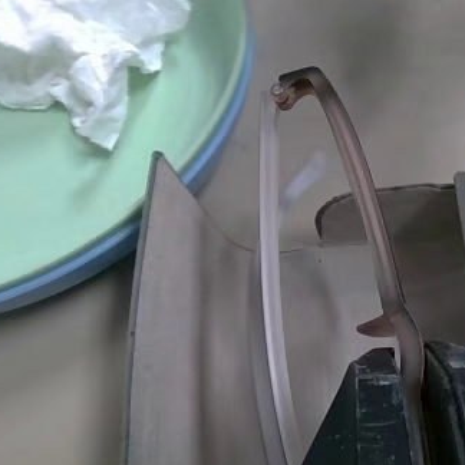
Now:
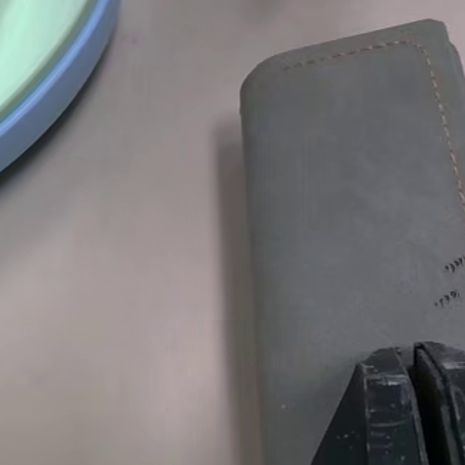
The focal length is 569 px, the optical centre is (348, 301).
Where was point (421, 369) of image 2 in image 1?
on the gripper
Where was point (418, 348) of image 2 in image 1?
on the gripper
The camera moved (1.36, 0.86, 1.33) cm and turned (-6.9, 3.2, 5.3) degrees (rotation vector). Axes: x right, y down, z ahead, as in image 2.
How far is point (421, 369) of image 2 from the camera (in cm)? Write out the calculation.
Same point in image 1: it moves with the camera, so can't triangulate
Estimated depth: about 9.6 cm
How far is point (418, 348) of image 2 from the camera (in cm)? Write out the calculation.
Same point in image 1: it moves with the camera, so can't triangulate
Estimated depth: about 10.0 cm
